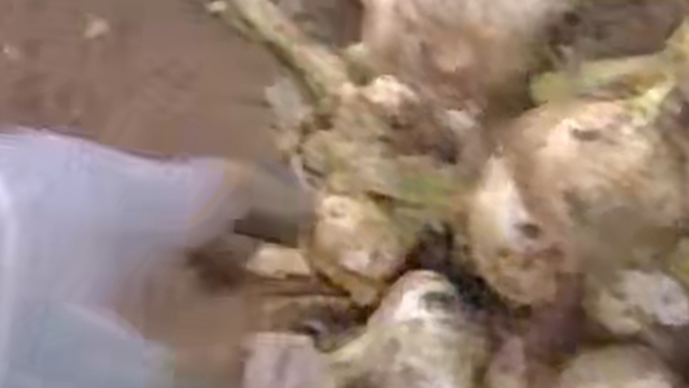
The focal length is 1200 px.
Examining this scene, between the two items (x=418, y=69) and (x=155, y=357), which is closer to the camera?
(x=155, y=357)

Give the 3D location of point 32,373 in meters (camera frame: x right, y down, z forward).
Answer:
(-0.078, 0.045, 0.300)

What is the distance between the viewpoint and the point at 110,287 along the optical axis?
1.037 ft

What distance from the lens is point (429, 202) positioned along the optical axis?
437 mm

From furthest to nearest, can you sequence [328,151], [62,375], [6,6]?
[6,6]
[328,151]
[62,375]

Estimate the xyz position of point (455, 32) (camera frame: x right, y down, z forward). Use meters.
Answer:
(0.034, -0.050, 0.375)

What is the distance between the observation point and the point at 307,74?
1.682 ft

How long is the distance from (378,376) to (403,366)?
0.011 metres

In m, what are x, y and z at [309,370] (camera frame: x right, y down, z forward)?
(-0.013, 0.064, 0.437)

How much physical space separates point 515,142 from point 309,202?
0.117m

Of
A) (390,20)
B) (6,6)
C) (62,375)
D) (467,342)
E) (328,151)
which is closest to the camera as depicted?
(62,375)

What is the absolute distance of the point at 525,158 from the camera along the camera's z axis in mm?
348

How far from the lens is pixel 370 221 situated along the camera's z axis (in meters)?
0.451

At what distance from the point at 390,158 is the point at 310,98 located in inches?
3.27

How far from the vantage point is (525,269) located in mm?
393

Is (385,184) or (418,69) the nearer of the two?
(418,69)

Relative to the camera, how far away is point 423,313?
0.423 metres

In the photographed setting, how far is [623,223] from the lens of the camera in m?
0.334

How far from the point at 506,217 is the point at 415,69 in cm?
5.5

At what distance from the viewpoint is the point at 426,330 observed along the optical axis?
16.59 inches

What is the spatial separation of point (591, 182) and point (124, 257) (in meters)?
0.129

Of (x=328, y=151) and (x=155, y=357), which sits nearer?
(x=155, y=357)
